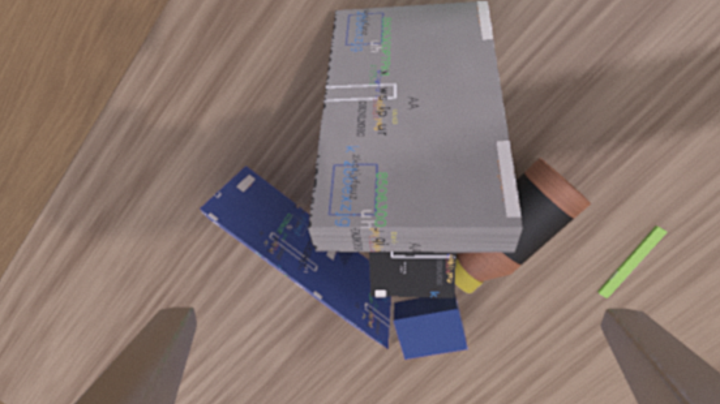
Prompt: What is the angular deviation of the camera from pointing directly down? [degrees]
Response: roughly 21 degrees

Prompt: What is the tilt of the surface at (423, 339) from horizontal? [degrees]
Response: roughly 0 degrees

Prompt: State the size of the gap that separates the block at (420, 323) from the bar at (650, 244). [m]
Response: roughly 0.11 metres

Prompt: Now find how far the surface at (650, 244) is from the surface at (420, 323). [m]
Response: roughly 0.19 metres

